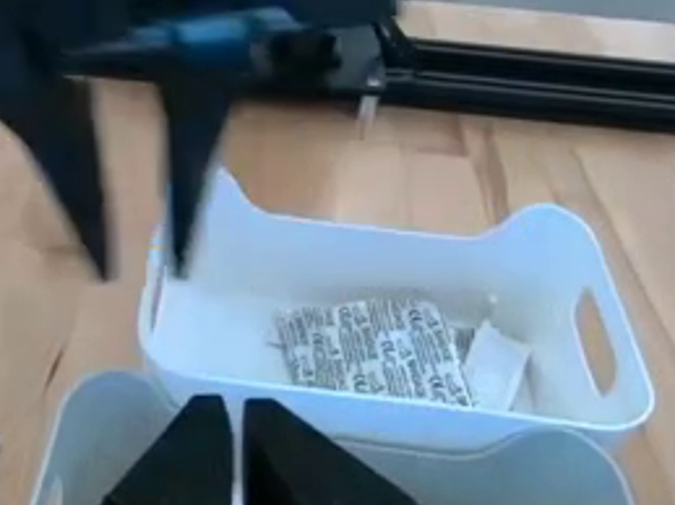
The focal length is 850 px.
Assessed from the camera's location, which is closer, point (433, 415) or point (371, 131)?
point (433, 415)

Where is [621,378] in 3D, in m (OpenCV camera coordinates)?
(0.106, 0.049, 0.349)

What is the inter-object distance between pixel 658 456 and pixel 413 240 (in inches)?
5.96

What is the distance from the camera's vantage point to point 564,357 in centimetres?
39.1

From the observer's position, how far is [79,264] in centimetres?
45.4

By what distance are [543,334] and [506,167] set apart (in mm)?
211

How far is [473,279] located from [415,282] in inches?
1.10

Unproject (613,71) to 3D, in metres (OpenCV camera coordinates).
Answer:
(0.203, -0.136, 0.701)

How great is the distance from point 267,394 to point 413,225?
24.9 centimetres

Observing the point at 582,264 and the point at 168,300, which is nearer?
the point at 582,264

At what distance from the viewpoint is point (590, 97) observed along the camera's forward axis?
26.12 inches

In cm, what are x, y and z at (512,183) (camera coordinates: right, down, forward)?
(11.0, -4.4, 59.0)

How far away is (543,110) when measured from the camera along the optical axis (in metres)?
0.658

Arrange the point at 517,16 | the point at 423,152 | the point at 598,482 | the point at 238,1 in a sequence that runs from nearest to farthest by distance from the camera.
the point at 238,1, the point at 598,482, the point at 423,152, the point at 517,16

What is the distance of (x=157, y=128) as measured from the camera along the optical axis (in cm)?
58.2

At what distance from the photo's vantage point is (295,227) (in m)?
0.428

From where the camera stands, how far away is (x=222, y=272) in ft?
1.441

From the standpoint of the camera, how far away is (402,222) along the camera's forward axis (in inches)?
21.13

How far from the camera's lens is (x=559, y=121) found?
662 mm

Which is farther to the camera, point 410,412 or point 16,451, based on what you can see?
point 16,451

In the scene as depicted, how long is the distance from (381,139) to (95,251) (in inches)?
13.79

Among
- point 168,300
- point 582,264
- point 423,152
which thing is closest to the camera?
point 582,264

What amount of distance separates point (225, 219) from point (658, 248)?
0.283 metres
